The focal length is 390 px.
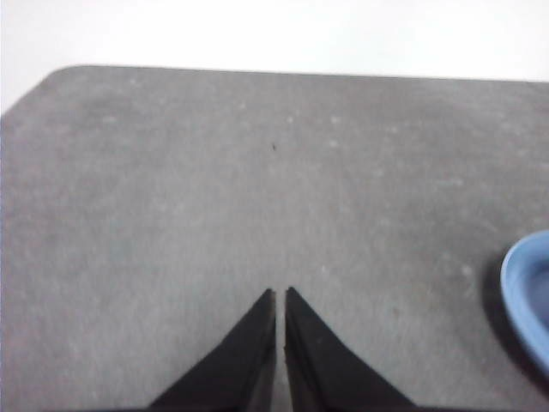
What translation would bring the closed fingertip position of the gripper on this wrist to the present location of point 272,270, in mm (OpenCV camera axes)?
(-8, 21, 186)

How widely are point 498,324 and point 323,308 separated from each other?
5.01 inches

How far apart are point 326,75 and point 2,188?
0.528m

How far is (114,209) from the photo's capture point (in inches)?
14.06

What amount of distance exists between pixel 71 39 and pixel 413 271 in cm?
63.7

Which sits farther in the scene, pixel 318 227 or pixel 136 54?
pixel 136 54

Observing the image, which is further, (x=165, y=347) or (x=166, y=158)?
(x=166, y=158)

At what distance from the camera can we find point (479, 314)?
11.39 inches

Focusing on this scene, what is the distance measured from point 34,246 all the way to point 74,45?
463 mm

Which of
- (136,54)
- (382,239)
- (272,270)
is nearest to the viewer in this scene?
(272,270)

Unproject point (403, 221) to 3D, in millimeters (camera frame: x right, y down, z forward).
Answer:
(118, 14, 374)

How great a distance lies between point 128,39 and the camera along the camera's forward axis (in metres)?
0.645

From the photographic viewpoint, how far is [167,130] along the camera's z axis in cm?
48.8

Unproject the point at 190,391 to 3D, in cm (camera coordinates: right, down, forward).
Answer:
(-1.6, 3.4, 7.1)

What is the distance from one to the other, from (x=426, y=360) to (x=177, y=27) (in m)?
0.612

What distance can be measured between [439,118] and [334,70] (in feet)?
0.725

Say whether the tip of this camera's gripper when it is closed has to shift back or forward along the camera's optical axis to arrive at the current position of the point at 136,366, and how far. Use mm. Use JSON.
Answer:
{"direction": "forward", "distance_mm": 116}

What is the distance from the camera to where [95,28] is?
2.067 feet

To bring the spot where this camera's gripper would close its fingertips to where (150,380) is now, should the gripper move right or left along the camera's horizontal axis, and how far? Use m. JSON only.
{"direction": "left", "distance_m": 0.078}

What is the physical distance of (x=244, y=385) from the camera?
0.073 meters

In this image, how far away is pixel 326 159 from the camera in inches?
18.13

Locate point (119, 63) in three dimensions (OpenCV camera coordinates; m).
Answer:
(-0.274, -0.243, 0.666)

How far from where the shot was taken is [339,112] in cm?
57.4

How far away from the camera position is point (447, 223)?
377 mm

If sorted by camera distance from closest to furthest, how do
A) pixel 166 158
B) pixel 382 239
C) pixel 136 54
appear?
pixel 382 239, pixel 166 158, pixel 136 54

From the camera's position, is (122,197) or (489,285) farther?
(122,197)

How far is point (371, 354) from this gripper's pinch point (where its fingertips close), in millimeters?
160
